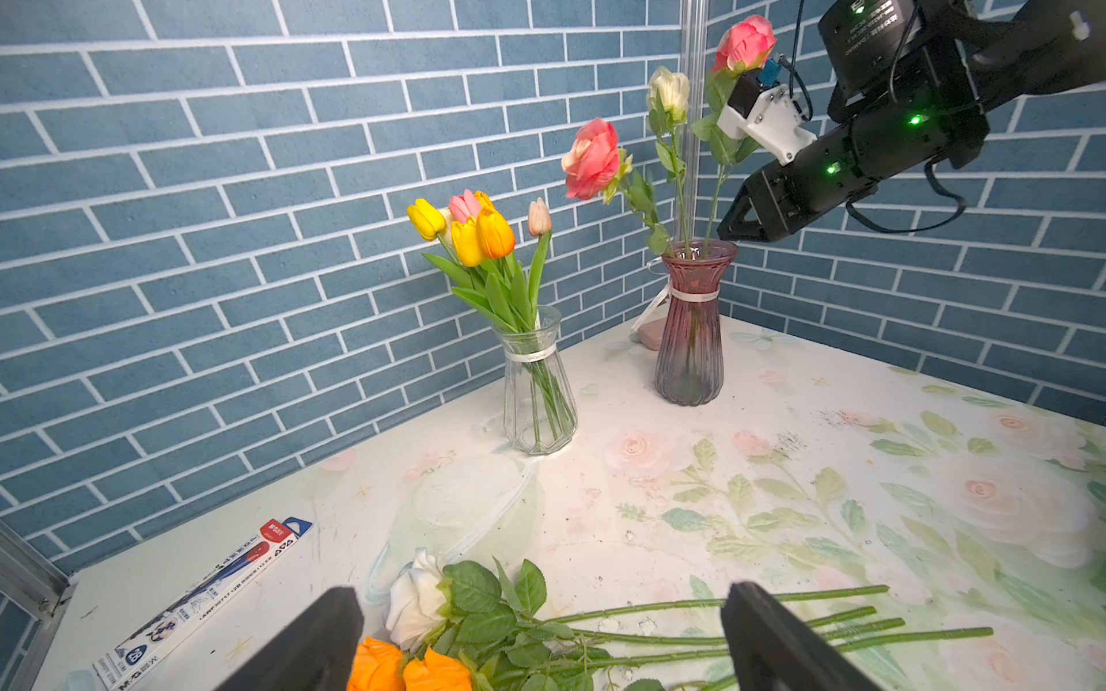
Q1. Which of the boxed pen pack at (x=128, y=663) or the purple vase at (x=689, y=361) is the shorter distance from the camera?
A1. The nearer one is the boxed pen pack.

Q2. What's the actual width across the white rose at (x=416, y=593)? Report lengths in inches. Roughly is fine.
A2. Somewhere near 2 in.

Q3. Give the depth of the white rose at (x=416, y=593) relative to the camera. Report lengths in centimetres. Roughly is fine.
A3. 33 cm from the camera.

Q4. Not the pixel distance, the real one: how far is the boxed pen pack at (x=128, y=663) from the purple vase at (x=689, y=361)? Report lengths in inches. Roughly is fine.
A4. The distance is about 28 in.

